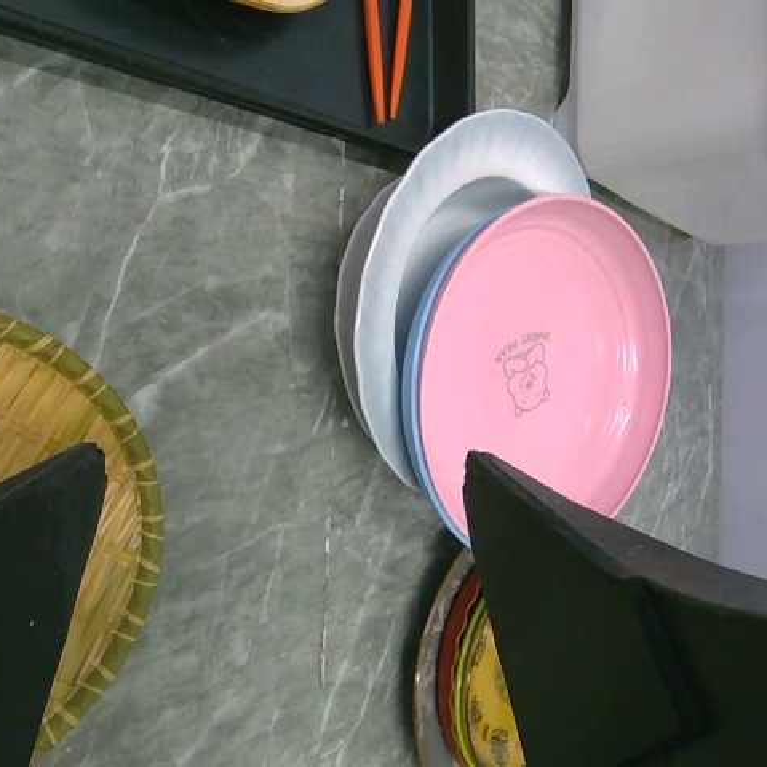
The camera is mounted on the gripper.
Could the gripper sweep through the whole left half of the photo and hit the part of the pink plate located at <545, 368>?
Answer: No.
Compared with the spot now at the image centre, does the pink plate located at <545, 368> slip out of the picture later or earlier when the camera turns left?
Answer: Earlier.
